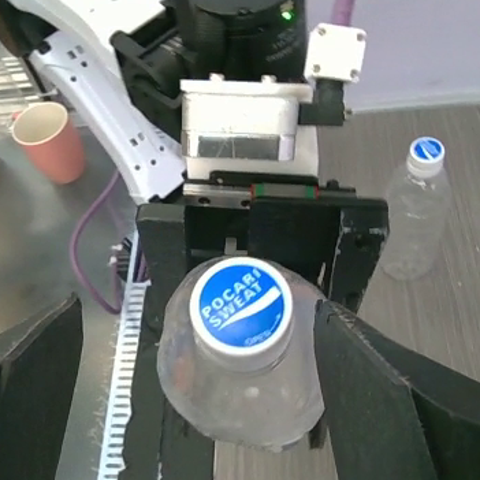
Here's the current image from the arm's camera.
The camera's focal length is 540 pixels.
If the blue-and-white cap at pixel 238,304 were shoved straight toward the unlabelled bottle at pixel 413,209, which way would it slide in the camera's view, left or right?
right

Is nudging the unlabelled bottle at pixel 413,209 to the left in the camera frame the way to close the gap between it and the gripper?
yes

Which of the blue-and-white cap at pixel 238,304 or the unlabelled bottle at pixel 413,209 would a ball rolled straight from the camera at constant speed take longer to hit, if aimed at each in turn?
the unlabelled bottle

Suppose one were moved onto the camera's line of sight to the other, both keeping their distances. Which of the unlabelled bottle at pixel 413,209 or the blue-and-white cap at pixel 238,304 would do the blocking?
the blue-and-white cap

